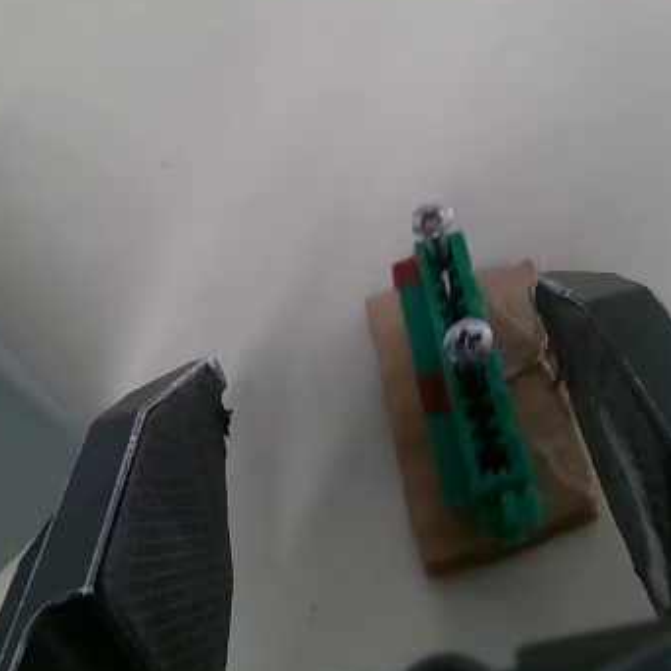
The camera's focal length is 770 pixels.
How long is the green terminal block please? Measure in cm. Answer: 5.0 cm
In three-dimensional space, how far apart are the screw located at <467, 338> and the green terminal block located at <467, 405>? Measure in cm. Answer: 0.9 cm
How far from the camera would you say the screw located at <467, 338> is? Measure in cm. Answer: 10.4 cm
